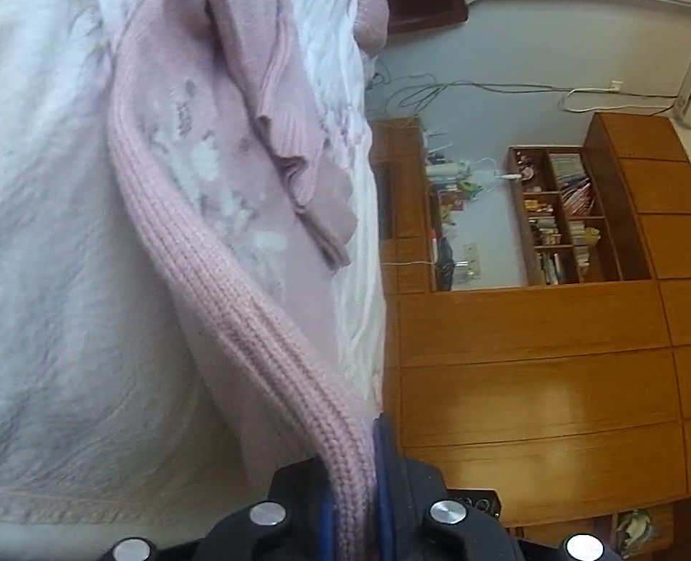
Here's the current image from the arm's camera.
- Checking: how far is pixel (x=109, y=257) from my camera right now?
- 19.3 cm
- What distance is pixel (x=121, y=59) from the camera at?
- 18.5 cm
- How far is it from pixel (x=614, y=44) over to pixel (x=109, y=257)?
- 276.9 cm
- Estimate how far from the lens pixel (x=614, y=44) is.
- 194.4 cm
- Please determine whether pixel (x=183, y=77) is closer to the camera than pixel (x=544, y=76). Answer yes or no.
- Yes
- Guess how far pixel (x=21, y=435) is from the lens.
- 16.9 cm
